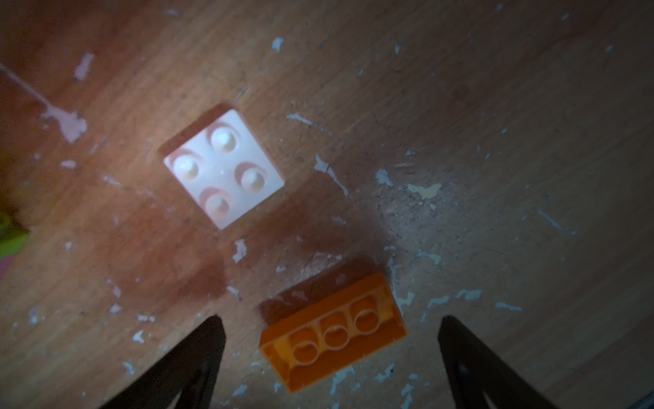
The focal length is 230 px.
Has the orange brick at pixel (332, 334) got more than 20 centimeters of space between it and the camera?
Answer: No
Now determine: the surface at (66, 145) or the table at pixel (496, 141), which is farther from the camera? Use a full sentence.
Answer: Of the surface at (66, 145) and the table at pixel (496, 141), the camera is farther from the table at pixel (496, 141).
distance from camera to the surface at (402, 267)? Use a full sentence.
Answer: Judging by eye, the surface at (402, 267) is 11.6 centimeters from the camera.
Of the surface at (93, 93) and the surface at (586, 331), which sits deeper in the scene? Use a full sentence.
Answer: In this photo, of the surface at (93, 93) and the surface at (586, 331), the more distant one is the surface at (586, 331).
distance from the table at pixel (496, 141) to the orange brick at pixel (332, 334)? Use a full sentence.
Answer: A string stretched from the table at pixel (496, 141) to the orange brick at pixel (332, 334) would measure 11.4 centimeters.
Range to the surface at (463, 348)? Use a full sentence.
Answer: The surface at (463, 348) is at a depth of 7.7 centimeters.
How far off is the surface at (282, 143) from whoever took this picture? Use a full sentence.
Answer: Along the camera's viewing axis, the surface at (282, 143) is 9.5 centimeters out.
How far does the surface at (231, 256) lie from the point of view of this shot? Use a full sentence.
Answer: The surface at (231, 256) sits 10.4 centimeters from the camera.
